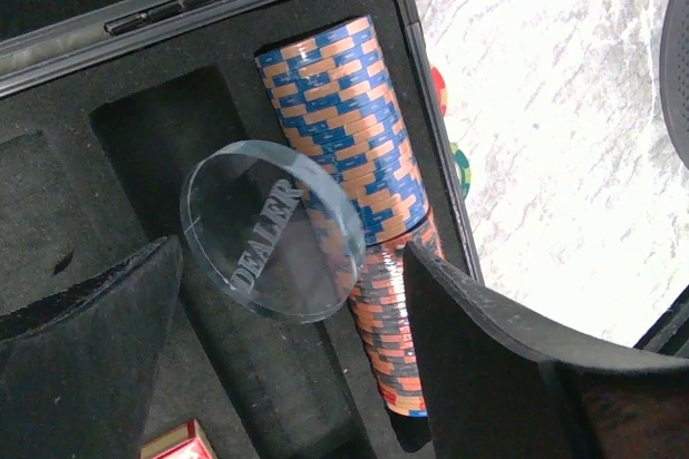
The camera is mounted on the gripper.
For the case at (47, 89), what's the left/right correction for the gripper? 2.6 in to the left
How much more forward travel do the fingers need to be level with the case at (47, 89)? approx. 0.9 in
